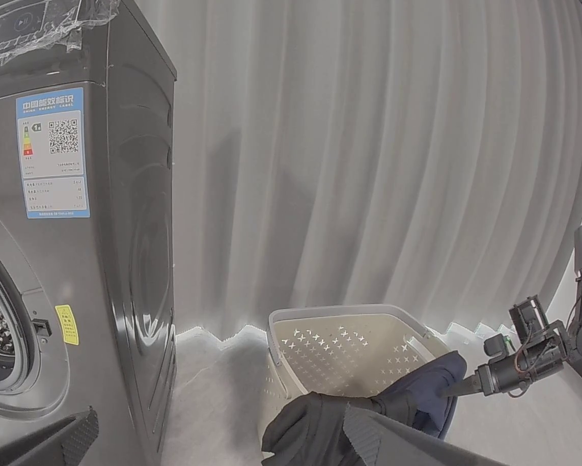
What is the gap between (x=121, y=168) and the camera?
0.230 m

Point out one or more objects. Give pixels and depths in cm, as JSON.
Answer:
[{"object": "washing machine", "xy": [31, 226], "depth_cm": 16.6}]

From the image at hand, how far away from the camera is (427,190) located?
90.1cm

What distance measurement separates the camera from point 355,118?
0.816m

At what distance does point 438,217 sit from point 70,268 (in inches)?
43.36

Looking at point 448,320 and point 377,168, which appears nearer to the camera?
point 377,168

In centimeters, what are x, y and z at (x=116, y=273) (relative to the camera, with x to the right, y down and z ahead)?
(-17.2, 3.6, 22.2)

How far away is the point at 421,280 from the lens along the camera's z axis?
1050 mm

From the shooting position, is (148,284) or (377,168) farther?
(377,168)

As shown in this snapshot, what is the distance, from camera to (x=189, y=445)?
1.577ft

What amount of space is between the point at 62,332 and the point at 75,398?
12.1 cm

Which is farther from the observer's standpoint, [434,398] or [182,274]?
[182,274]

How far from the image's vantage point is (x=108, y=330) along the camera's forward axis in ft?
0.702

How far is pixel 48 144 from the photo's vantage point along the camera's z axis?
0.155 m

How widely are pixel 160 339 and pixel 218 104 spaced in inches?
24.77

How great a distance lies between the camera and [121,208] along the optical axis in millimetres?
233

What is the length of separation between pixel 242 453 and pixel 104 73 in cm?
75.7

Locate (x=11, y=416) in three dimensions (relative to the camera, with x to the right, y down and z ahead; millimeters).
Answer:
(-459, 303, 207)
